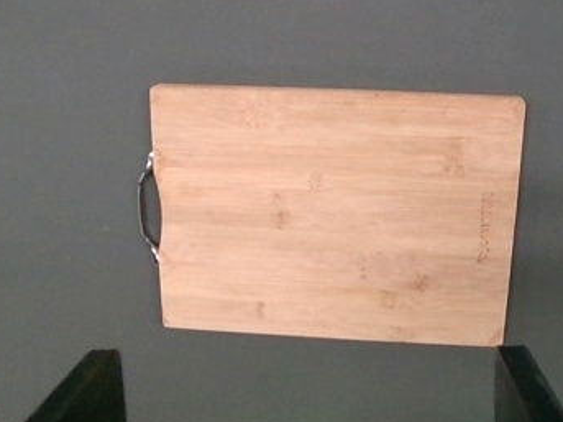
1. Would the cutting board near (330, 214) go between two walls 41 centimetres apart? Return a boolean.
true
